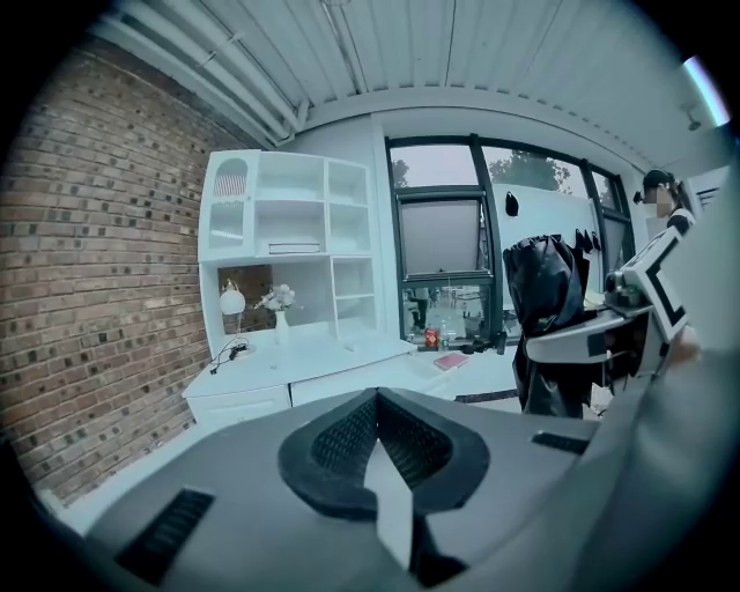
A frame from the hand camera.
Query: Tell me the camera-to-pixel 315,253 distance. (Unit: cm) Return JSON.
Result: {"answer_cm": 91.4}
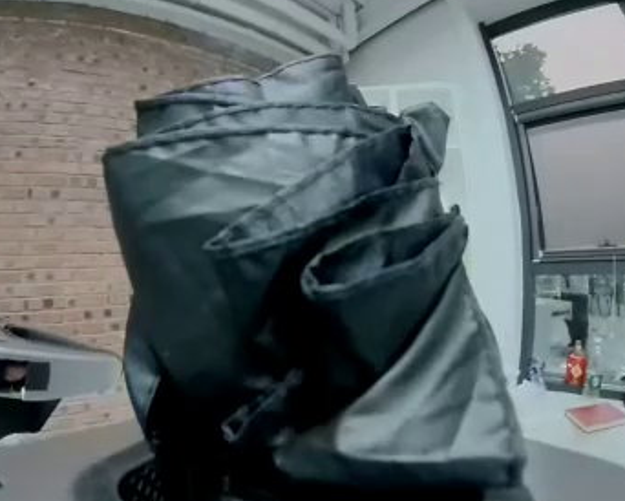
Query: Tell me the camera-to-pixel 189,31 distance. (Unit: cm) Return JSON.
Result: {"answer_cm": 135.9}
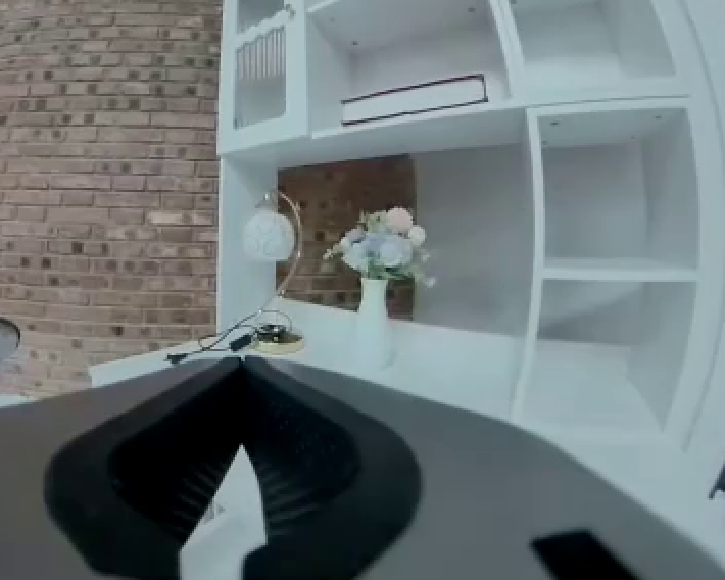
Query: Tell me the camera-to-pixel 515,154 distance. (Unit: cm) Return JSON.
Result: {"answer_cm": 91.2}
